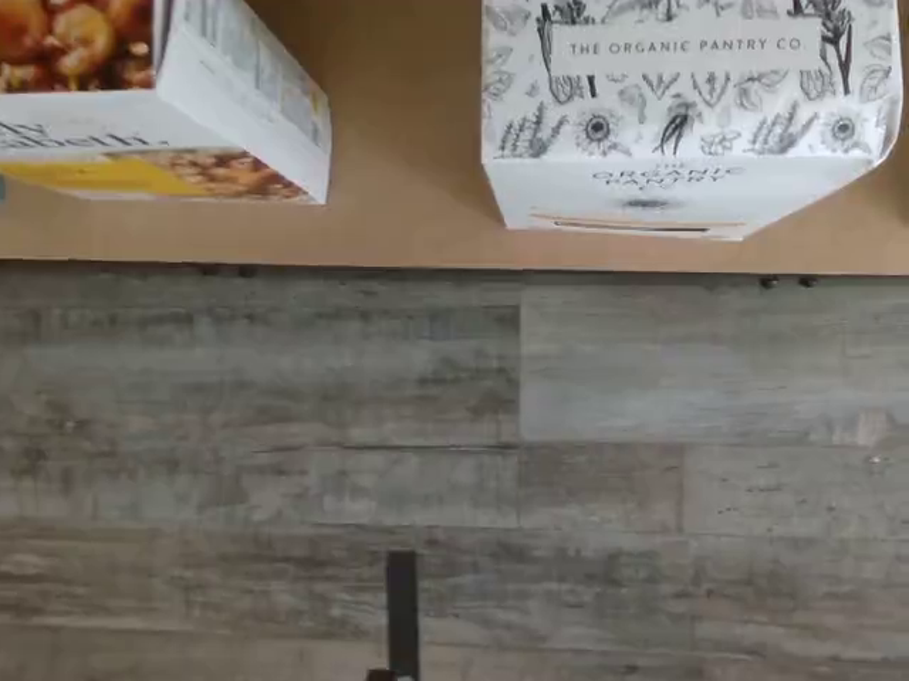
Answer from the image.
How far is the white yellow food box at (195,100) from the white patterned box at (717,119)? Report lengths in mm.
Somewhere around 164 mm.
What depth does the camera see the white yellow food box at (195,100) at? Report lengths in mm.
It's 278 mm away.
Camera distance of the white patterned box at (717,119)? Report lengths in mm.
Looks like 254 mm.
